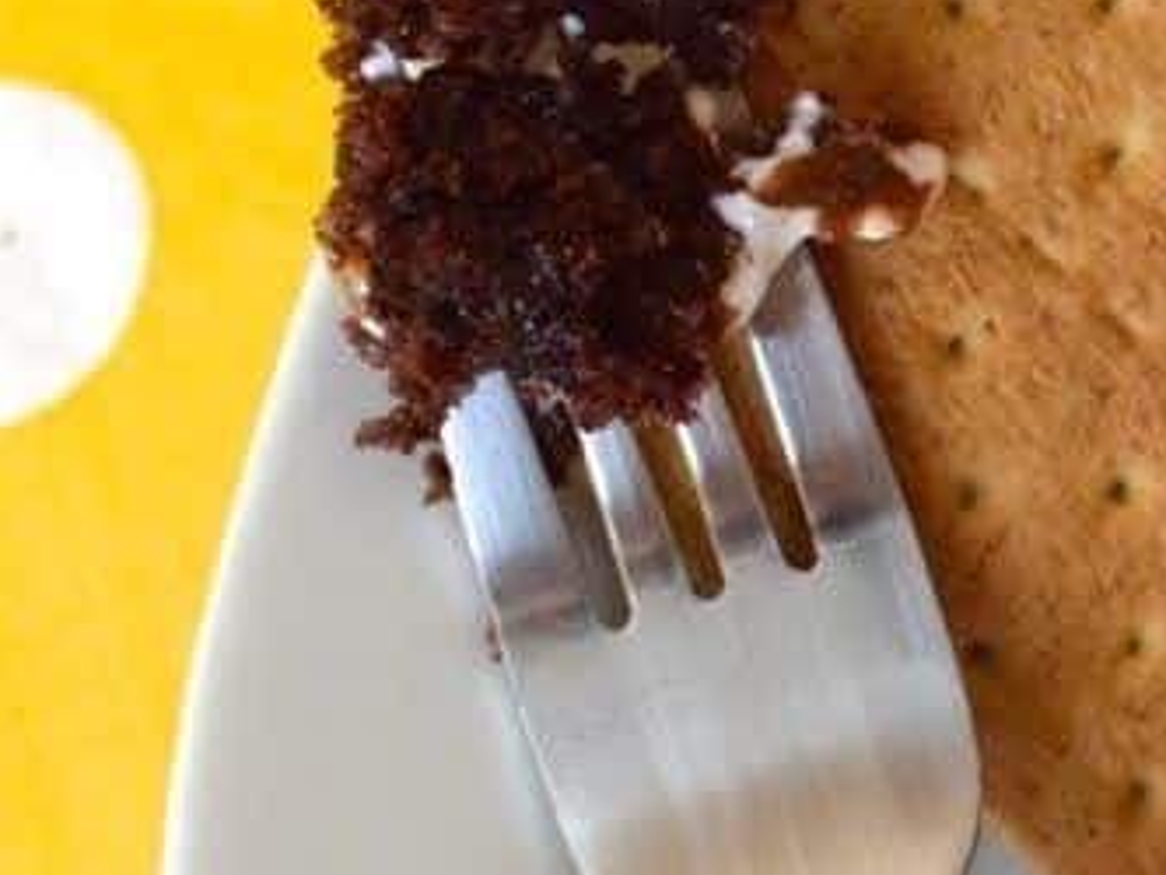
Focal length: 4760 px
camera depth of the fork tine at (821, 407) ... 31.7 centimetres.
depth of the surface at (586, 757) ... 31.5 centimetres.
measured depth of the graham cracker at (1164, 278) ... 32.2 centimetres.
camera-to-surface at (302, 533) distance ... 31.9 centimetres.
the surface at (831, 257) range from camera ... 31.9 centimetres.
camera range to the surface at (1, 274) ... 35.1 centimetres.
